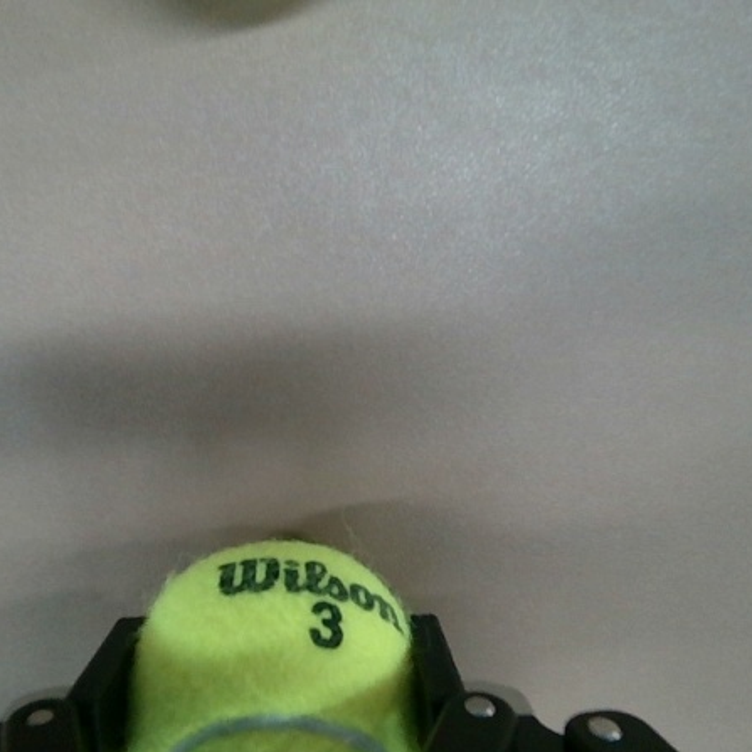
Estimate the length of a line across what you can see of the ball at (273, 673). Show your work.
Real size ≈ 5.6 cm
Edge pixels: (133, 673), (411, 673)
Size in pixels = 411 - 133 = 278 px
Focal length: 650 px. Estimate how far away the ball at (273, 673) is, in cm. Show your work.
Depth = focal length * real size / size in pixels = 650 * 5.6 / 278 = 13.1 cm
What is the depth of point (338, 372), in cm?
16.1
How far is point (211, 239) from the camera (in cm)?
15.5
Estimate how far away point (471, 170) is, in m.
0.150
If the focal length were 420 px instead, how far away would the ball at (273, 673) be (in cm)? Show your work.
Depth = focal length * real size / size in pixels = 420 * 5.6 / 278 = 8.5 cm
